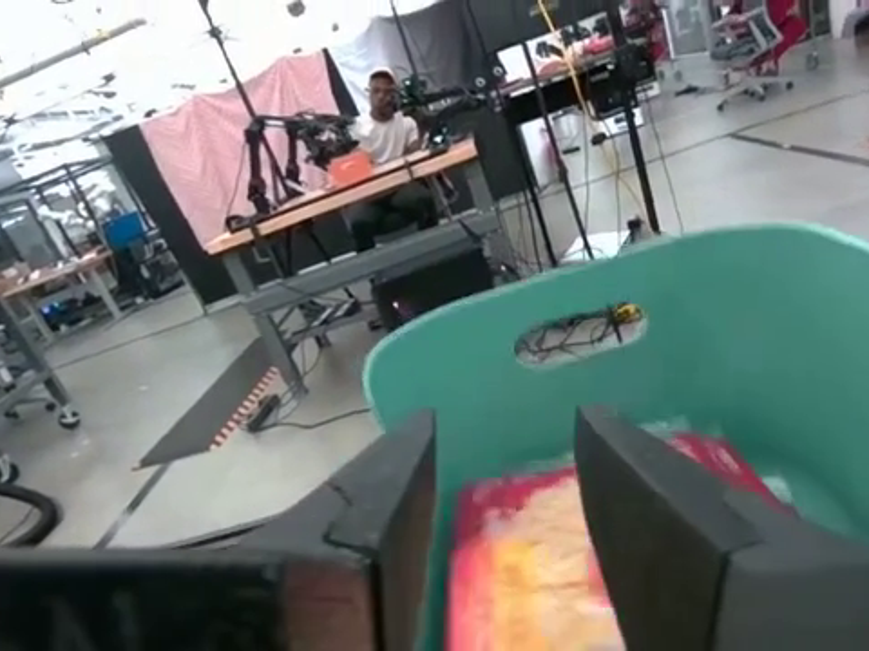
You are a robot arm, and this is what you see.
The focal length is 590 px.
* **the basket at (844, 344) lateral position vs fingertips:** 11.9 centimetres right
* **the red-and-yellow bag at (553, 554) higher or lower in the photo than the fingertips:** lower
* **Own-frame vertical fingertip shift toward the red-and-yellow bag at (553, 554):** down
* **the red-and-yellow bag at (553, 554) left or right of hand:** right
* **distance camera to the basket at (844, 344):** 19.0 centimetres
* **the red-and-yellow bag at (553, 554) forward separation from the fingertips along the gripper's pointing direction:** 6.7 centimetres
